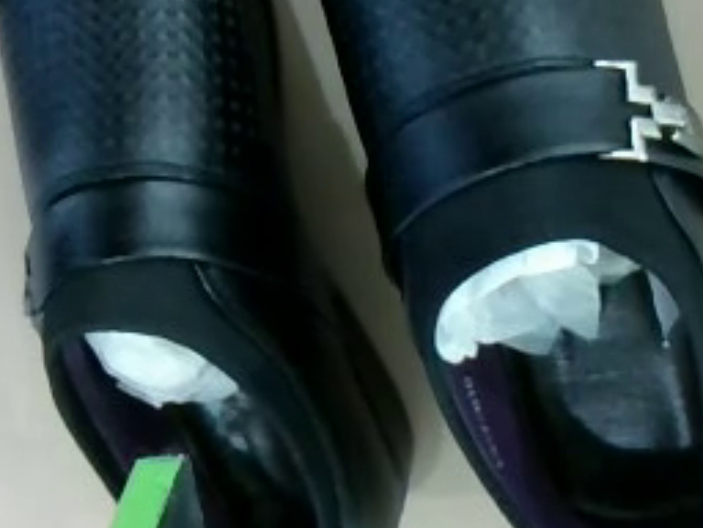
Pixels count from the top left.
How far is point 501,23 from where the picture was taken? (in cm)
Point 501,23 sits about 22.0 cm away.
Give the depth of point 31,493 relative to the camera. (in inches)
About 15.5 in from the camera.
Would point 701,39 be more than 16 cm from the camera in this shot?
Yep
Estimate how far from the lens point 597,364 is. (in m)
0.261 m, roughly.
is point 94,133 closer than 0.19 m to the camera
Nope
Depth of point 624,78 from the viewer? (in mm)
The depth is 213 mm.
